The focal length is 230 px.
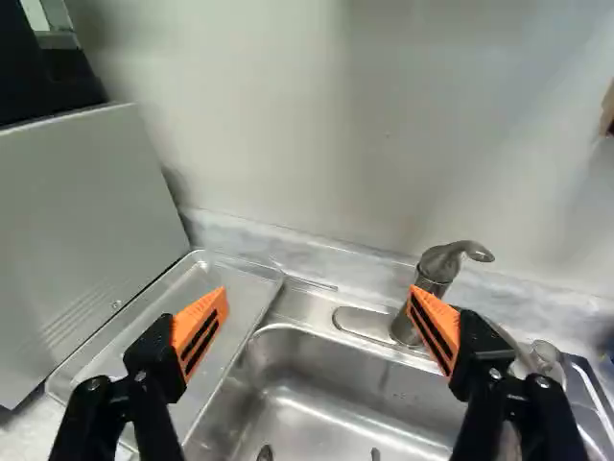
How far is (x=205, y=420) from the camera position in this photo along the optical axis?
301 mm

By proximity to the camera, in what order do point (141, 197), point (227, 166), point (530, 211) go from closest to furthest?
point (530, 211), point (141, 197), point (227, 166)

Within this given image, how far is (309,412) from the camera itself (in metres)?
0.462

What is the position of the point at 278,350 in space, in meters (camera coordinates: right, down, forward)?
(-0.067, 0.204, 0.424)

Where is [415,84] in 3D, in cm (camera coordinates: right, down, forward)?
(12.7, -19.5, 28.3)

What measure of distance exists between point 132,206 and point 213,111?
0.665 ft

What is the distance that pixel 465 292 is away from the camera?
0.402m

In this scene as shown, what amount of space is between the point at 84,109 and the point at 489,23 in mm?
495

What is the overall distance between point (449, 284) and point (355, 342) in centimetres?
18.1

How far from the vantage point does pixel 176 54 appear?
344 mm

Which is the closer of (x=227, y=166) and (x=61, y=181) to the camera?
(x=61, y=181)

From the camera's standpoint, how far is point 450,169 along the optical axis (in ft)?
1.072

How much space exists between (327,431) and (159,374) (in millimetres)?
467

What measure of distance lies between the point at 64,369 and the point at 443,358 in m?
0.484

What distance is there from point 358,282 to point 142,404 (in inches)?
16.06

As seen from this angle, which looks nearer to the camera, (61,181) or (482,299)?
(61,181)

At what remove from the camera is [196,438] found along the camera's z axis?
0.287 meters

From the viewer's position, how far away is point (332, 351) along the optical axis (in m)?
0.398

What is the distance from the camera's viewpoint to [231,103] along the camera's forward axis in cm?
36.4

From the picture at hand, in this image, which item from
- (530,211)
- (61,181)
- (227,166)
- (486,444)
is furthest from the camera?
(227,166)

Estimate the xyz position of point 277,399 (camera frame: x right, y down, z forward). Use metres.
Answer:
(-0.077, 0.330, 0.474)

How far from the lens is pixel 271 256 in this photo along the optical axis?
0.500 meters
